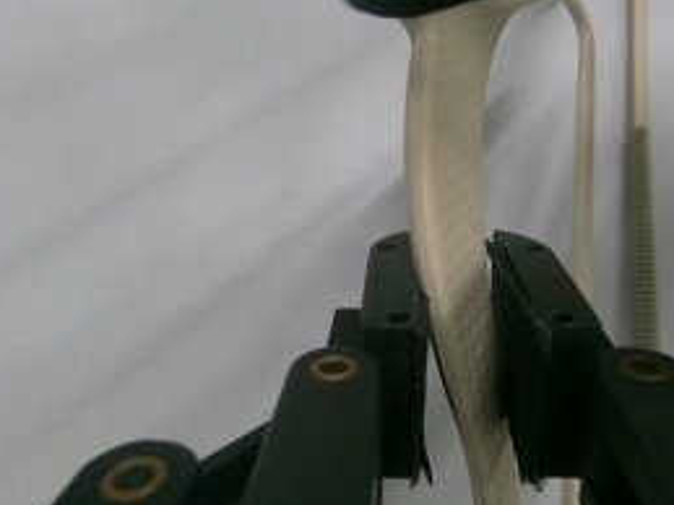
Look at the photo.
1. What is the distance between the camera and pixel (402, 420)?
Around 7.5 centimetres.
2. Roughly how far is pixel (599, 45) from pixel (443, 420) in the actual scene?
Around 17.0 centimetres.
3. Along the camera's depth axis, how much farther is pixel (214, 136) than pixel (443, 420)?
Around 3.1 centimetres.
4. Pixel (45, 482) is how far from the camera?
Around 11.8 centimetres.
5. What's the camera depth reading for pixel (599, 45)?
Around 21.6 centimetres.
